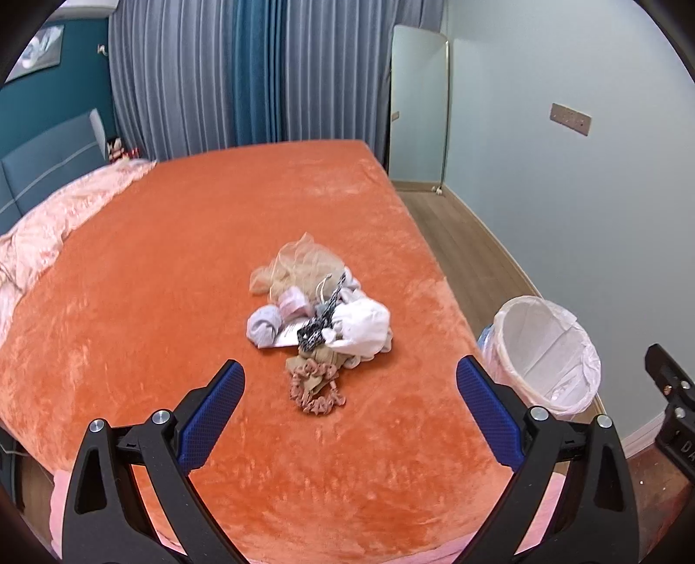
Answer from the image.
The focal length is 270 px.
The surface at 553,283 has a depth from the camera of 1002 millimeters.
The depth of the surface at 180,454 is 58 millimeters.
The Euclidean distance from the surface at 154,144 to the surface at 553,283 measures 2902 millimeters.
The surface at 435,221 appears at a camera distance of 1720 millimeters.
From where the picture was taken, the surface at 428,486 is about 239 millimeters away.
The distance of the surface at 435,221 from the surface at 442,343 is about 1478 millimeters.
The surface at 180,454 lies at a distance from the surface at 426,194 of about 2264 millimeters.
